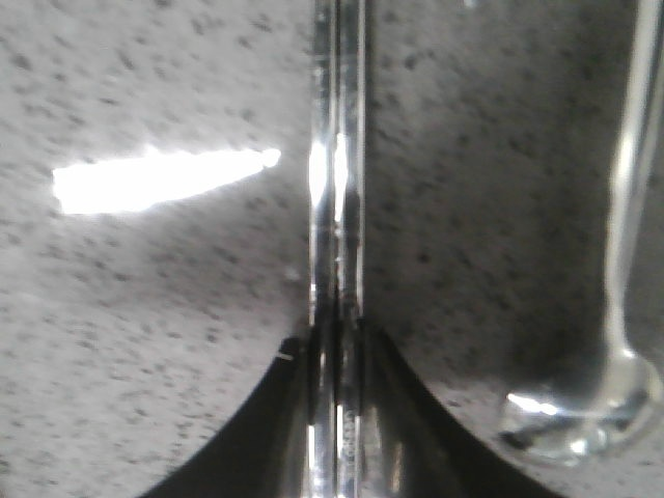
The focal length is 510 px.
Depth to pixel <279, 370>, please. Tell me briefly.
It's about 9.6cm away.
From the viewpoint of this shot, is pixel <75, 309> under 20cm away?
yes
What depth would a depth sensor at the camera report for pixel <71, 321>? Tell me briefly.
12.3cm or so.
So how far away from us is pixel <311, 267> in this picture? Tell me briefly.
11.7cm from the camera.
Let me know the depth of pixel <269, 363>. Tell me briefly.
I'd say 12.7cm.
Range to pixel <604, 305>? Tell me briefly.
11.8cm, roughly.
